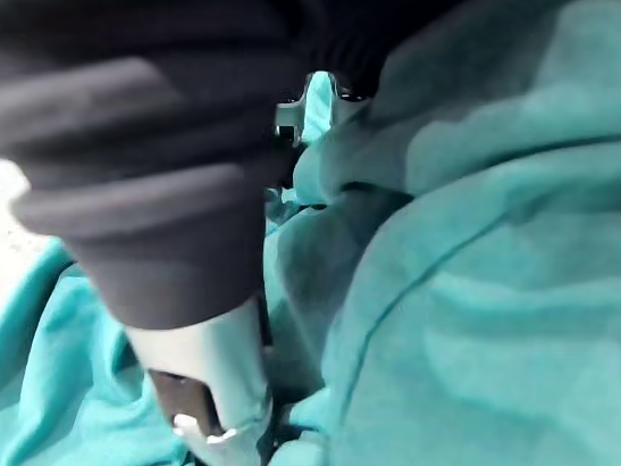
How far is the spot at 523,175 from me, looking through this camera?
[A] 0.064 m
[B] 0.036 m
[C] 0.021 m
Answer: A
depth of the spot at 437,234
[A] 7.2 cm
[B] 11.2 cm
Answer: A
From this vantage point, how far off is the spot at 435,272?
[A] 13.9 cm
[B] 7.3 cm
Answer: B
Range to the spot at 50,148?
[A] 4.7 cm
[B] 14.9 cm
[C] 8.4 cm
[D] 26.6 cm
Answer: C
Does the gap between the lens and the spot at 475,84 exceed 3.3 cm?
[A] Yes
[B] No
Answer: A
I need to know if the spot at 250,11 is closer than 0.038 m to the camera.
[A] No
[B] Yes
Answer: A
